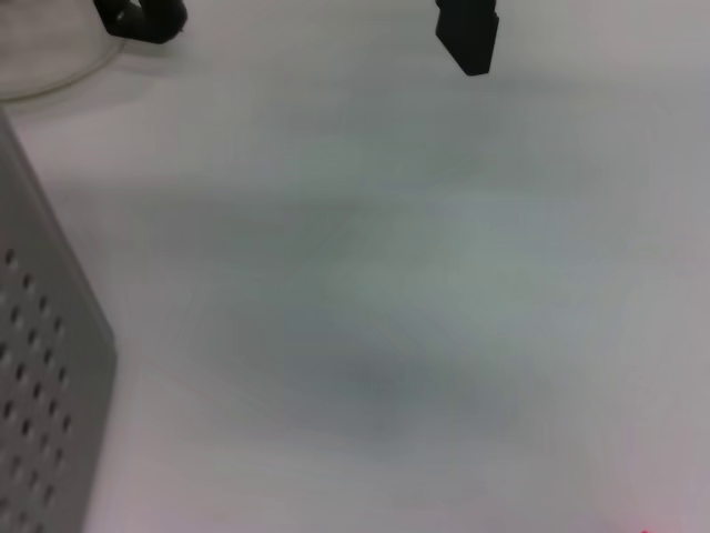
Along the viewing direction, how far away is the spot at (369, 54)? Use m. Digits only.
=> 0.343
distance camera the spot at (372, 382)
Use m. Digits only.
=> 0.236
Judging from the image, how far is the spot at (369, 54) from the spot at (52, 89)? Use m. Digits only.
=> 0.157
